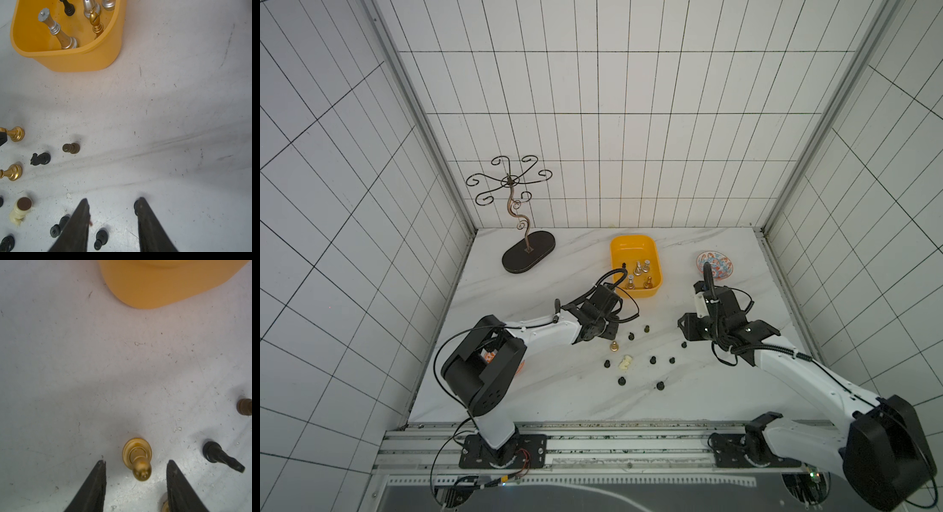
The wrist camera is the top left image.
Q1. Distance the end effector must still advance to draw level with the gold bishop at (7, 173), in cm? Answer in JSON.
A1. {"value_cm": 10.3}

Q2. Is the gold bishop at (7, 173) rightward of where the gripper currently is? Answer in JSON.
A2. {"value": false}

